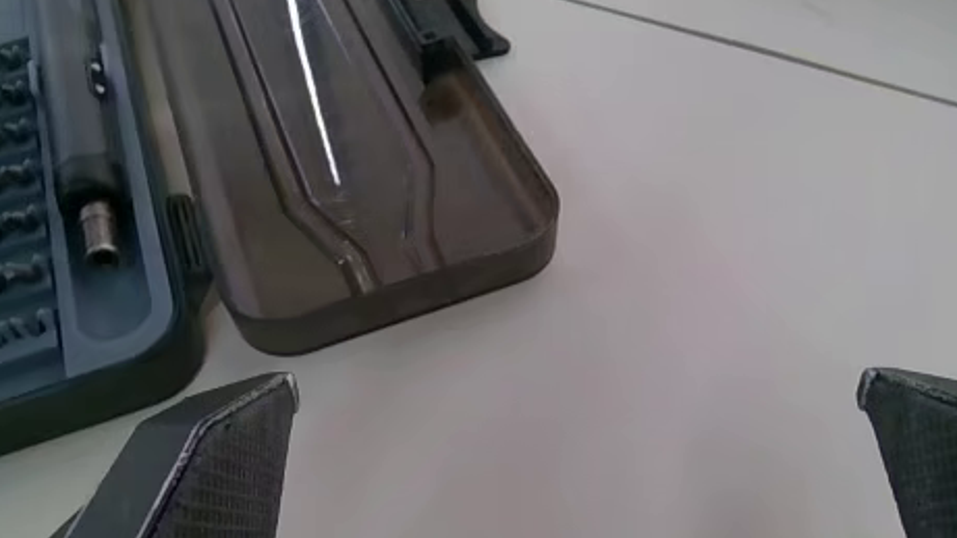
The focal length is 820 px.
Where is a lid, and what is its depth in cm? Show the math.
Location: (333, 115)
Edge pixels: (180, 138), (496, 36)
Size in the image = √((496 − 180)² + (138 − 36)²) = 332 px
Physical size ≈ 9.7 cm
Depth = focal length × physical size ÷ size in the image = 820 × 9.7 ÷ 332 = 24.0 cm
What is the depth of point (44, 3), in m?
0.239
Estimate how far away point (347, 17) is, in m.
0.250
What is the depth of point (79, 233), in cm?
19.1
